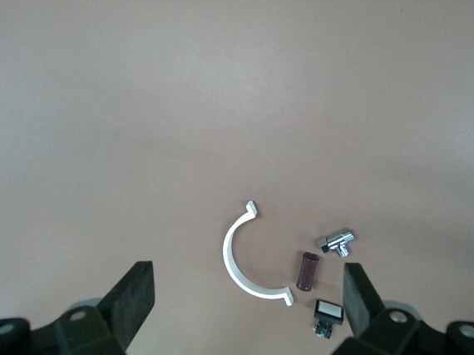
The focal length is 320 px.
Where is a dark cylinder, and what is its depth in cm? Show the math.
Location: (309, 263)
Edges: (302, 290), (311, 253)
Size in the image = √((311 − 302)² + (290 − 253)²) = 38 px
Actual size ≈ 6.7 cm
Depth = focal length × actual size ÷ size in the image = 320 × 6.7 ÷ 38 = 56.4 cm
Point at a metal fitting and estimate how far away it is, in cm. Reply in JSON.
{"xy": [337, 243], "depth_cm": 54.8}
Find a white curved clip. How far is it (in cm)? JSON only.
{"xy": [248, 286], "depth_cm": 59.6}
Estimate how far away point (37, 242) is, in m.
0.724
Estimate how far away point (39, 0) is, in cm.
65.2
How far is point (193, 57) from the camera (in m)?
0.590
